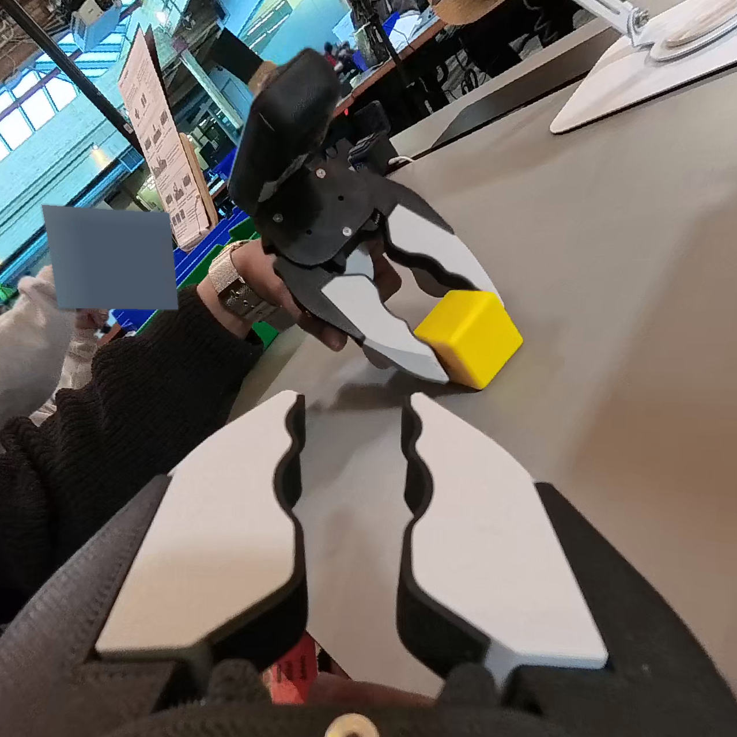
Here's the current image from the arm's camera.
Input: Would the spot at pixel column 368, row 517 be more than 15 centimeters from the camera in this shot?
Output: yes
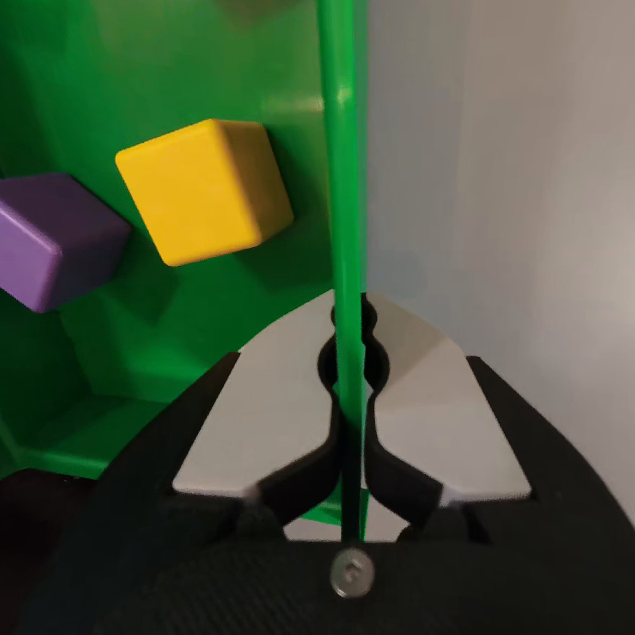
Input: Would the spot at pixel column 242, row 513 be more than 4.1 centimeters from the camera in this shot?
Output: yes
